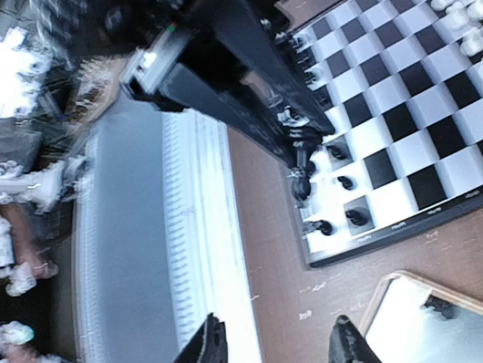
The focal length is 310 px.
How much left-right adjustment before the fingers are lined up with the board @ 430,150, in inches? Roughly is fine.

5 in right

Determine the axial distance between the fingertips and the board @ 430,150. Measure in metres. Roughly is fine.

approximately 0.15 m

